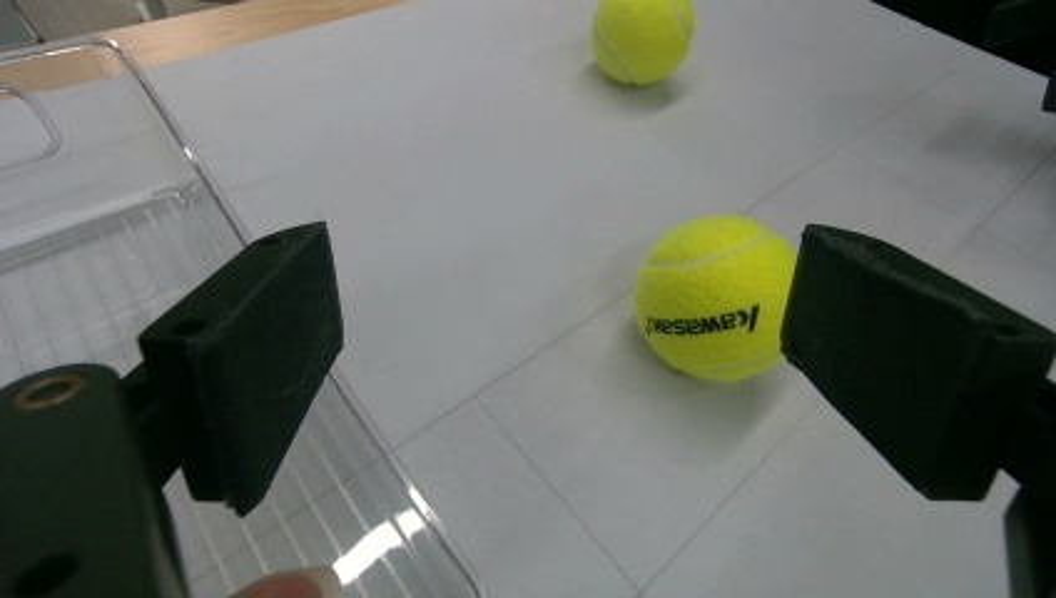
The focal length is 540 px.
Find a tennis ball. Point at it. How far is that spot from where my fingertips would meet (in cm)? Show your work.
Where the fingertips would meet: at (551, 275), depth ≈ 10.8 cm
Tennis ball: at (713, 285), depth ≈ 19.3 cm
Forward = object depth − fingertip depth = 19.3 − 10.8 = 8.5 cm
Right of the fingertips ≈ 6.2 cm
Down from the fingertips ≈ 0.0 cm
Straight-line distance = √(forward² + right² + down²) = √(8.5² + 6.2² + 0.0²) = 10.5 cm
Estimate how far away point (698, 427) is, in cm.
21.7
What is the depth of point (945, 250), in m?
0.30
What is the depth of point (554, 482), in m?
0.20
